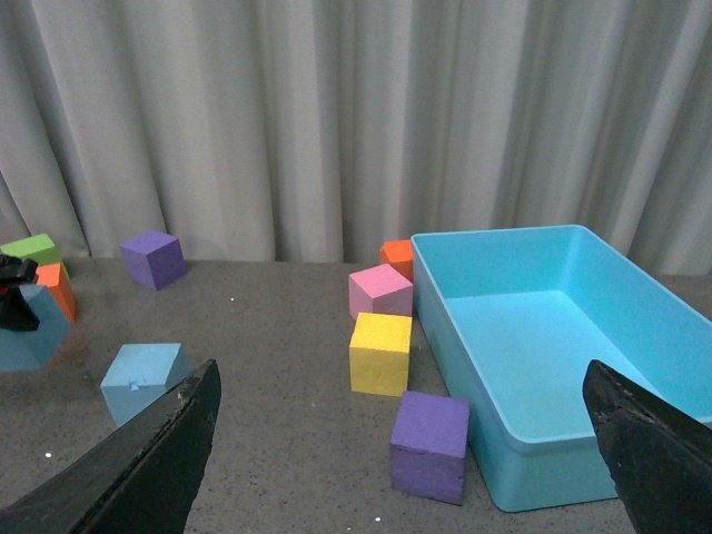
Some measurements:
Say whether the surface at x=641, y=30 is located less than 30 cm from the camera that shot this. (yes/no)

No.

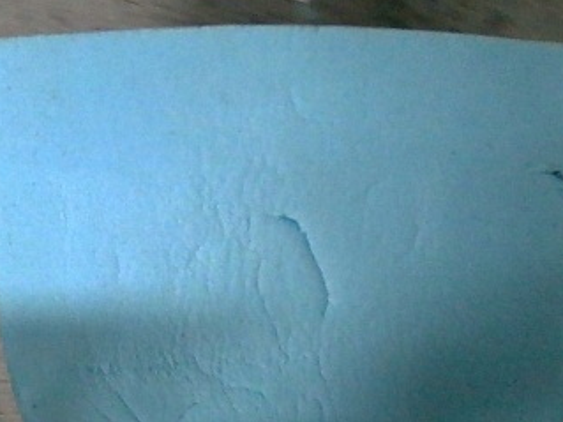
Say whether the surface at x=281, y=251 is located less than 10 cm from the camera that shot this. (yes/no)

Yes.

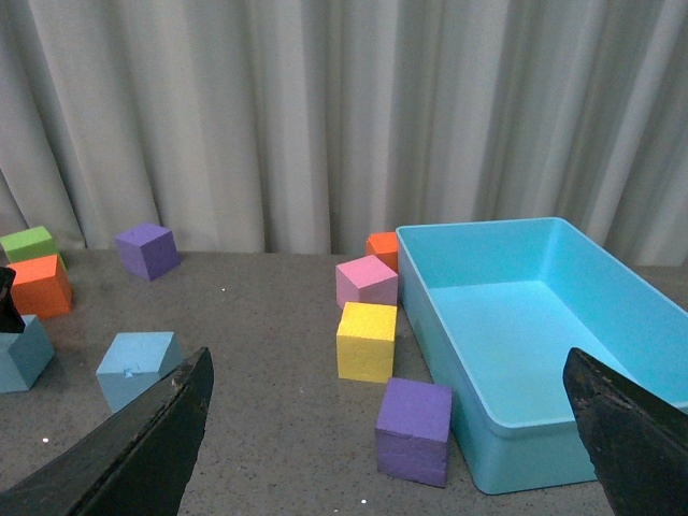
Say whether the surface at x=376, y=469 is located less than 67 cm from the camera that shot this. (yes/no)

Yes.

